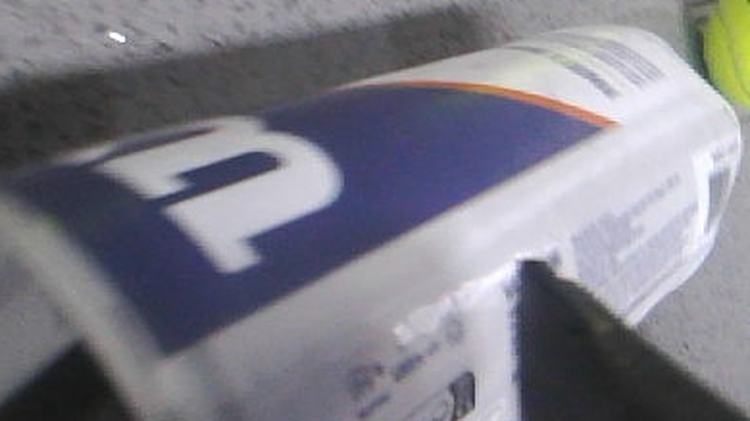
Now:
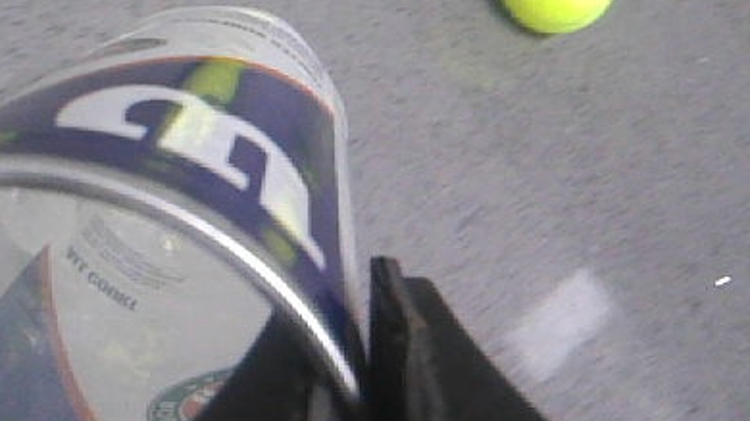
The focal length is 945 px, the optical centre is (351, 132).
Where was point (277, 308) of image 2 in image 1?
moved
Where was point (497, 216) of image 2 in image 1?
[661, 322]
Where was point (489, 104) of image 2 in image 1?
hidden
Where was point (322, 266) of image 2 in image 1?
moved
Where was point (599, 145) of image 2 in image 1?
[736, 249]
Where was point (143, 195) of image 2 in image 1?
moved
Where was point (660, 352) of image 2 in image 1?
out of view
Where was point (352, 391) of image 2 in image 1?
on the gripper
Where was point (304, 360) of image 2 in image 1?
on the gripper
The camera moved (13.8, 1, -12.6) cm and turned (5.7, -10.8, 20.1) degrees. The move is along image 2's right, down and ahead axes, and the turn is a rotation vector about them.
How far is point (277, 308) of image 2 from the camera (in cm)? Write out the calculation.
Match in image 1: it moved, so can't triangulate
Depth by eye ≈ 9.8 cm
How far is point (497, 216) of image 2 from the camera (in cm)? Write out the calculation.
Match in image 1: (661, 322)
Lens distortion: small
Without the rotation = (661, 322) rotated by (-5.7, 10.8, -20.1) degrees = (951, 276)
Disparity in x = 951 - 497 = 454 px
Pixels from centre = 951 - 351 = 600 px
Depth = (focal length × move right - pixels from centre × move ahead) / disparity = (945 × 13.8 - 600 × (-12.6)) / 454 = (13041 - (-7560)) / 454 = 20601 / 454 = 45.4 cm
